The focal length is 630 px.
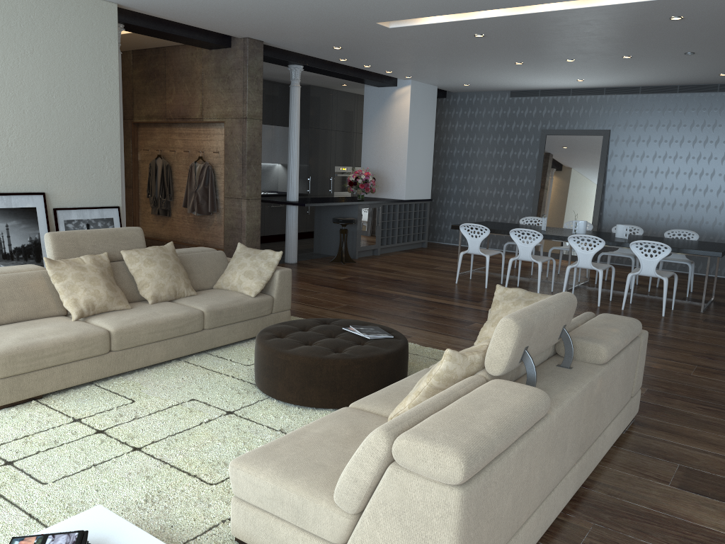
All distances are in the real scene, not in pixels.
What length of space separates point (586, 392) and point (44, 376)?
123 inches

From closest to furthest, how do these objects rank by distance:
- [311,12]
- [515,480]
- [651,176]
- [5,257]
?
[515,480] → [5,257] → [311,12] → [651,176]

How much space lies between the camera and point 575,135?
11.1 metres

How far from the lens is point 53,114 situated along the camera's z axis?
5.88 meters

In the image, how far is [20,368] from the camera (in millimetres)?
3707

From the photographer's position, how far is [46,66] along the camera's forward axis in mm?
5767

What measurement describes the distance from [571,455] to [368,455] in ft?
3.92

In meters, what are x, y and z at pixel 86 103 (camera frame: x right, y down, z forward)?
(-2.69, -1.64, 6.13)

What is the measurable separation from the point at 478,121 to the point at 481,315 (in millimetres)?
6479

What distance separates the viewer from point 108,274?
4.67m

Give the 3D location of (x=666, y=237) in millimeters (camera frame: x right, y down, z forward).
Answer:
(4214, -476, 8701)

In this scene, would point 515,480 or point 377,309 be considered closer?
point 515,480

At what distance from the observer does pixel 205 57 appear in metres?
8.15

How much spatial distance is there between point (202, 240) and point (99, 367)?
15.6ft

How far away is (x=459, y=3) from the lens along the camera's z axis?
18.6 ft

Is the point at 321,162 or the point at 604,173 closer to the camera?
the point at 604,173

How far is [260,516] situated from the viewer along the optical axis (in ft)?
7.79

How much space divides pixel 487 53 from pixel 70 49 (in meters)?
4.90

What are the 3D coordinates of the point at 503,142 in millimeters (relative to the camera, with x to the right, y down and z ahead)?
(2669, -2455, 11864)

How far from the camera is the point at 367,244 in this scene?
34.3ft

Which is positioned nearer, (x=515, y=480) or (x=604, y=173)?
(x=515, y=480)

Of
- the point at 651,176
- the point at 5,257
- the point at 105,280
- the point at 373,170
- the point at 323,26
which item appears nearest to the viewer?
the point at 105,280

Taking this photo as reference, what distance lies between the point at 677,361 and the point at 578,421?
303 centimetres
